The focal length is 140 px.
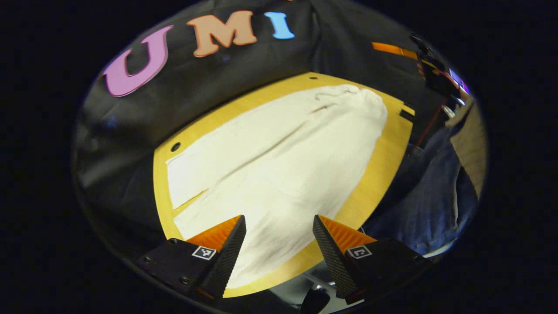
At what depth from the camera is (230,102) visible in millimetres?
590

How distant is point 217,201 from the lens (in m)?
0.254

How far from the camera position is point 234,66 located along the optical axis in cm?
47.1

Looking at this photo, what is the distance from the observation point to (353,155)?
28.8cm

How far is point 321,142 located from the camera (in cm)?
33.1

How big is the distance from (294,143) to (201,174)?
9.82 inches

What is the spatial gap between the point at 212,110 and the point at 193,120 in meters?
0.101

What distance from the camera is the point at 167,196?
0.892 feet

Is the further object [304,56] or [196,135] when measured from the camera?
[304,56]

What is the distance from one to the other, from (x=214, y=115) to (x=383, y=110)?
2.255 feet

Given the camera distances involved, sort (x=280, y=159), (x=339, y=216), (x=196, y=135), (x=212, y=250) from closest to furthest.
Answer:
(x=212, y=250), (x=339, y=216), (x=280, y=159), (x=196, y=135)

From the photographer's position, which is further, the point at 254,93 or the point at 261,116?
the point at 254,93

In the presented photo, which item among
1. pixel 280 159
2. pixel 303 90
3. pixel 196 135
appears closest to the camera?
pixel 280 159

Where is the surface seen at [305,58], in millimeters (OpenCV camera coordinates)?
(156, -670, 603)

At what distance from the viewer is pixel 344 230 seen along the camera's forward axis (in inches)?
3.85

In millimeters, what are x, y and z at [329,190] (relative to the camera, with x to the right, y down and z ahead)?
(95, 65, 241)

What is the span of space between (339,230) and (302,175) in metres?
0.175

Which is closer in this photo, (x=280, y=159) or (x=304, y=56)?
(x=280, y=159)

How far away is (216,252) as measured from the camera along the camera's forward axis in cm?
6.3

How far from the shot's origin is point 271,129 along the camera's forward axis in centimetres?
39.3

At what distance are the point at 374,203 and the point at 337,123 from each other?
0.905ft

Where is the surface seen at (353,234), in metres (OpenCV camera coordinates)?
(0.062, 0.070, 0.088)

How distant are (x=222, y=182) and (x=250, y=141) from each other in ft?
0.478
